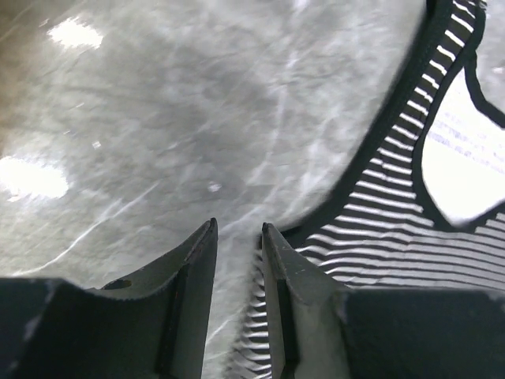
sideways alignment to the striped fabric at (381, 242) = 12 cm to the right
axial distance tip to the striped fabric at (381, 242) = 6 cm
